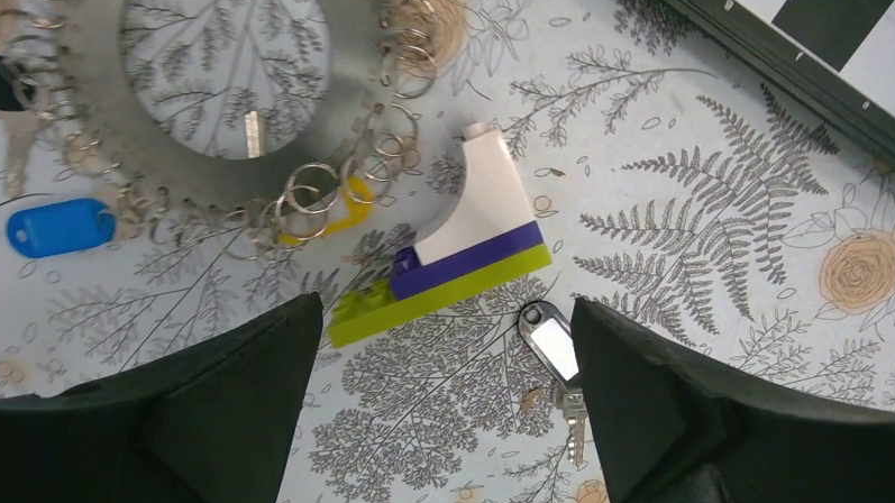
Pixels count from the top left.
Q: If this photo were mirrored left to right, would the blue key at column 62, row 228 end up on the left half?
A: No.
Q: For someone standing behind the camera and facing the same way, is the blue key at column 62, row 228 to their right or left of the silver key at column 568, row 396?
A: Left.
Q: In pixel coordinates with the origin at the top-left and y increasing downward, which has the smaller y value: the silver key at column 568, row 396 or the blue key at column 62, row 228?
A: The blue key.
